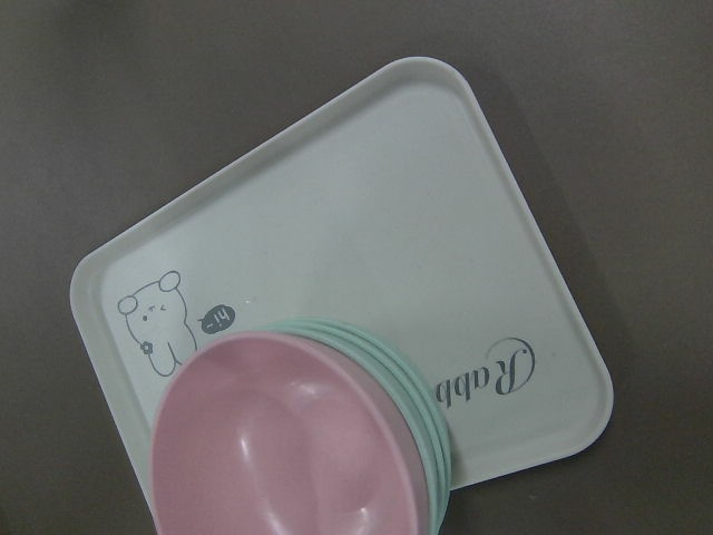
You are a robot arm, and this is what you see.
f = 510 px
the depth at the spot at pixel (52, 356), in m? I'd estimate 0.393 m.
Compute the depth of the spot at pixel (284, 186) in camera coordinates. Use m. Close to 0.312 m.
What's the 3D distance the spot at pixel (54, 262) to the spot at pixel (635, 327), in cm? That's roughly 38.9 cm.
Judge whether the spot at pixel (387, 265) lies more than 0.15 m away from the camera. yes
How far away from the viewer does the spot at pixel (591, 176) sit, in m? Roughly 0.254 m from the viewpoint.
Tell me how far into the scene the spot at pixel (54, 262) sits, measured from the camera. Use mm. Around 386 mm.
